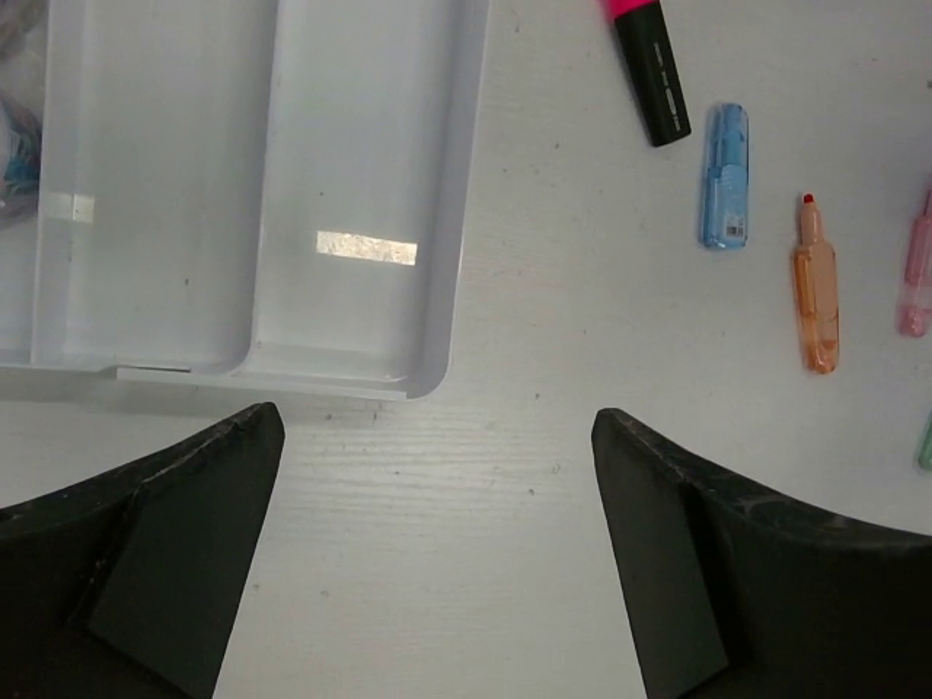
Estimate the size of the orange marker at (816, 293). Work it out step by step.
Actual span: about 11.7 cm
Edge pixels: (811, 194), (821, 373)
Apparent span = sqrt((821 - 811)^2 + (373 - 194)^2) = 179 px
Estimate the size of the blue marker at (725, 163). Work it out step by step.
Actual span: about 8.5 cm
Edge pixels: (724, 249), (727, 104)
Apparent span = sqrt((727 - 724)^2 + (249 - 104)^2) = 145 px
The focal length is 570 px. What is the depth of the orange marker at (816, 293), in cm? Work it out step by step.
Distance = focal length * actual span / apparent span = 570 * 11.7 / 179 = 37.3 cm
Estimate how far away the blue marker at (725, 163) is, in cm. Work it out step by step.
Distance = focal length * actual span / apparent span = 570 * 8.5 / 145 = 33.4 cm
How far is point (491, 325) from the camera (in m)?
0.310
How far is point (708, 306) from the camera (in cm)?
35.2
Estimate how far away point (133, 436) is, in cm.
26.2
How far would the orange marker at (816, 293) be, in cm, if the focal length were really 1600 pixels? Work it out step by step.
Distance = focal length * actual span / apparent span = 1600 * 11.7 / 179 = 104.6 cm
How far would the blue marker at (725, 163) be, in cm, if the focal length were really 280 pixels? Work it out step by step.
Distance = focal length * actual span / apparent span = 280 * 8.5 / 145 = 16.4 cm
